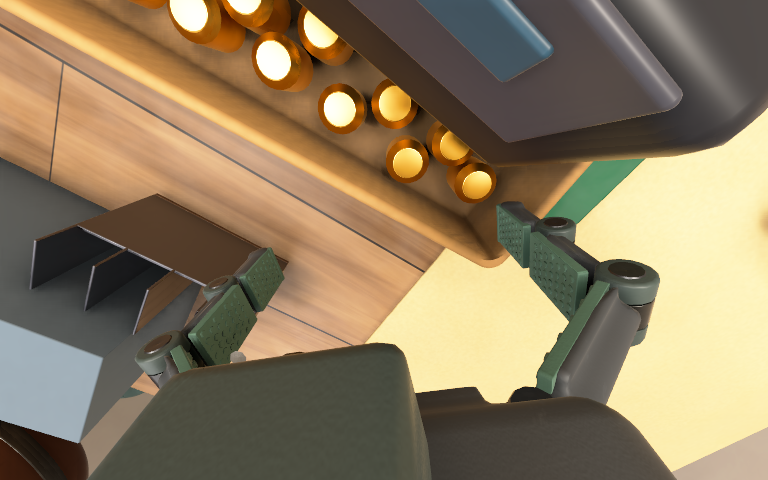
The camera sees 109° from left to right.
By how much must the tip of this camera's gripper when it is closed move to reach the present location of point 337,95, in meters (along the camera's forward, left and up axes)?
(0.009, 0.030, 0.097)

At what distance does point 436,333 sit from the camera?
33.9 centimetres

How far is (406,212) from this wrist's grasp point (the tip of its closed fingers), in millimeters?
24

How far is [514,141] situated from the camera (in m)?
0.128

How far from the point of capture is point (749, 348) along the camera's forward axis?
0.344 meters

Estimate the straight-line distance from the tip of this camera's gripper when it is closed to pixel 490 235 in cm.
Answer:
8.5

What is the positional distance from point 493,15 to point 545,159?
82 mm

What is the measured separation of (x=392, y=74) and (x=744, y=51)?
0.129 meters

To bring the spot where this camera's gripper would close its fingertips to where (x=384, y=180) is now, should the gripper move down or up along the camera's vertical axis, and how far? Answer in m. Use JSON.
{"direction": "up", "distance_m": 0.048}

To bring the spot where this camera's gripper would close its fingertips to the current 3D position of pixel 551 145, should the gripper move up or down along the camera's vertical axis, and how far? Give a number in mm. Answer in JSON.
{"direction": "up", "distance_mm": 43}

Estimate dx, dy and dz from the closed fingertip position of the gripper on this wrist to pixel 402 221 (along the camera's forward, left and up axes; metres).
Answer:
(0.001, -0.012, 0.014)

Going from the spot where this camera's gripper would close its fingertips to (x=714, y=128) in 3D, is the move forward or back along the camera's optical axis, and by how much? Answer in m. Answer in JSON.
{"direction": "back", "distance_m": 0.098}

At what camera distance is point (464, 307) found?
321 millimetres

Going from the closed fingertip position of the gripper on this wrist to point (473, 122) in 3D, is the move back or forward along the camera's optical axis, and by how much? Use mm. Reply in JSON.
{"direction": "back", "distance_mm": 27}

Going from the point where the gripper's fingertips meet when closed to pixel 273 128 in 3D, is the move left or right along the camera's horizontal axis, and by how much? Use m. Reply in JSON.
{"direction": "left", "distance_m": 0.069}

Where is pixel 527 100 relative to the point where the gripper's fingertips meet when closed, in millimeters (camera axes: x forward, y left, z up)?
(-76, -51, 51)

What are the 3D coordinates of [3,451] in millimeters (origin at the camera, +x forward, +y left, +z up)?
(372, 513, -285)

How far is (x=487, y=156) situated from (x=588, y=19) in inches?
4.50

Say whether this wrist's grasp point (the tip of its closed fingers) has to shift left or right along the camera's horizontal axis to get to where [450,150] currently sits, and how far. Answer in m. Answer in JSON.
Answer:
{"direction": "right", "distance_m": 0.048}

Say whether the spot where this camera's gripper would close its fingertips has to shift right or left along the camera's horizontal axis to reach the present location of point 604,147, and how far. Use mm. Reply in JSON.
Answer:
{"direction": "right", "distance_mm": 80}
